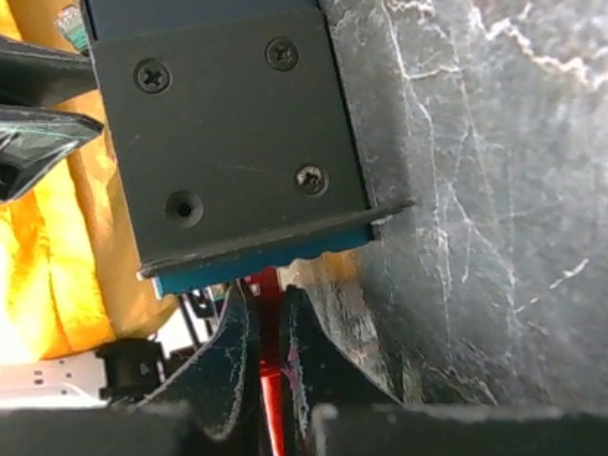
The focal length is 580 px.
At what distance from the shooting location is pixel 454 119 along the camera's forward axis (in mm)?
74

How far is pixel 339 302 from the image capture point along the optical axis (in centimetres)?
15.0

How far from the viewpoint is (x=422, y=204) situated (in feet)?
0.292

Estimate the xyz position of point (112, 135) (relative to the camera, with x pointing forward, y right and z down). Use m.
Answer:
(0.099, -0.034, -0.016)

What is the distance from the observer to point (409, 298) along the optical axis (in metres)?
0.103

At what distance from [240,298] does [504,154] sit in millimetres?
79

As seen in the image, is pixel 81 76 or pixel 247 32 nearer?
pixel 247 32

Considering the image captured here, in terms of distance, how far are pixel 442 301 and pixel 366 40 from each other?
0.144 ft

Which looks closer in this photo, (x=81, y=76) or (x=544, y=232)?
(x=544, y=232)

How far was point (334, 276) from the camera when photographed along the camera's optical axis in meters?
0.149

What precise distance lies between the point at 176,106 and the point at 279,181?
2.3 centimetres

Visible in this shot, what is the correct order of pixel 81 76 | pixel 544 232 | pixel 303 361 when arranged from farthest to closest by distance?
pixel 81 76 > pixel 303 361 > pixel 544 232

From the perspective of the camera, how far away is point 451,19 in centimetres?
6.9

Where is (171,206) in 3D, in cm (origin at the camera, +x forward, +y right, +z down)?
(10.2, -2.4, -0.4)

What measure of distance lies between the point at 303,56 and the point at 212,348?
0.183ft

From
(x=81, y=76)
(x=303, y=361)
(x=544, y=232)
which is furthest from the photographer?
(x=81, y=76)

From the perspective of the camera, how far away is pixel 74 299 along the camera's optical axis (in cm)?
57.2

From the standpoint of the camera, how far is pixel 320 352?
0.327 ft

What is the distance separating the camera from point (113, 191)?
54.6 centimetres

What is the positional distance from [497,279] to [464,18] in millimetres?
32

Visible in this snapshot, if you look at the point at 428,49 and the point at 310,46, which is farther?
the point at 310,46

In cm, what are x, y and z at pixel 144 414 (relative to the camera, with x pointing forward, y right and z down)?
(3.4, -1.0, 1.1)
